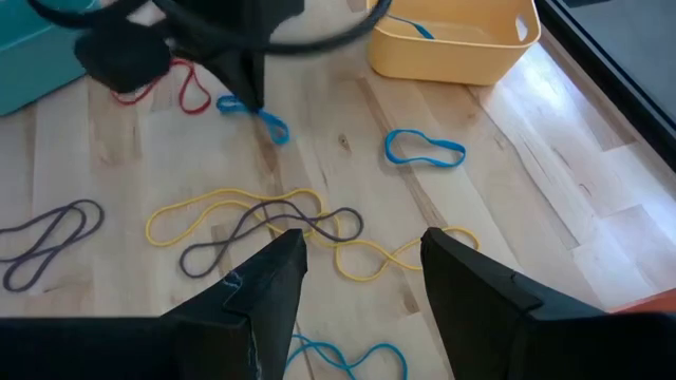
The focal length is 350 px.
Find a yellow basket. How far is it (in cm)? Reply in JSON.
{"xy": [484, 31], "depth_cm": 37.3}
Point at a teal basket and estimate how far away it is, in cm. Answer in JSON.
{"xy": [40, 67], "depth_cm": 29.8}
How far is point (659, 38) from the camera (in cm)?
163.0
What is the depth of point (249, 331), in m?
0.056
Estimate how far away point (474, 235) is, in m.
0.274
